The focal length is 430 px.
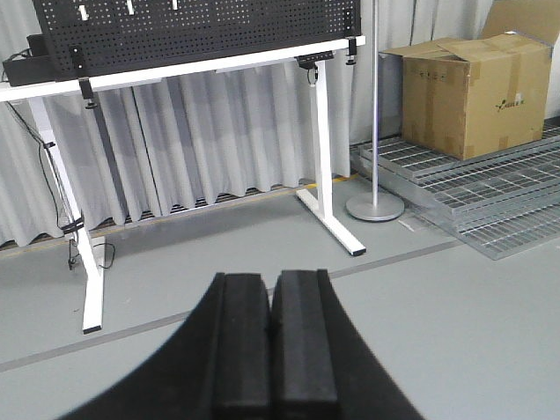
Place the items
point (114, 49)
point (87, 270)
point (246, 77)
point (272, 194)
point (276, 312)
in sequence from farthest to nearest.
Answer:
point (272, 194), point (246, 77), point (87, 270), point (114, 49), point (276, 312)

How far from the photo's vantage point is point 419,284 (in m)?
1.577

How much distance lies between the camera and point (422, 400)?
116.3 cm

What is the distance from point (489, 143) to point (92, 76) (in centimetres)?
170.0

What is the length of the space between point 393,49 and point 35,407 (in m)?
2.218

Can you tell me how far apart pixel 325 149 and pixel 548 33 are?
1157mm

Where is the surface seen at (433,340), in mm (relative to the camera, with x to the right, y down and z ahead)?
(460, 390, 1343)

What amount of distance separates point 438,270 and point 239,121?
1.164 m

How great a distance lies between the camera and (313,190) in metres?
2.362

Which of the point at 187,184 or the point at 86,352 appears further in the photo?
the point at 187,184

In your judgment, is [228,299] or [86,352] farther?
[86,352]

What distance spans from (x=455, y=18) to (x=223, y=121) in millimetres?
1443

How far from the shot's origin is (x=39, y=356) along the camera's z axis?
1431mm

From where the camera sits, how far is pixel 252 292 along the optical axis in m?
0.113

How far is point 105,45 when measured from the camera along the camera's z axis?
1.225m

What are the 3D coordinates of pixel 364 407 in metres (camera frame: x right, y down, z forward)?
(0.014, 0.033, 0.076)

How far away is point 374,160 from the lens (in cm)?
199.6

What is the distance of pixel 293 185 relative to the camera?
7.777 ft

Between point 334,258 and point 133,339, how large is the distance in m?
0.807

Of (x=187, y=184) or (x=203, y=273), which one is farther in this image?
(x=187, y=184)

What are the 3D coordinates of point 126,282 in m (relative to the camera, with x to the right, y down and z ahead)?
(-0.618, 0.290, 1.752)

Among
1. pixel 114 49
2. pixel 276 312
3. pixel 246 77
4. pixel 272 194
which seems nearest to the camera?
pixel 276 312

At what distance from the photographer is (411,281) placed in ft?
5.240
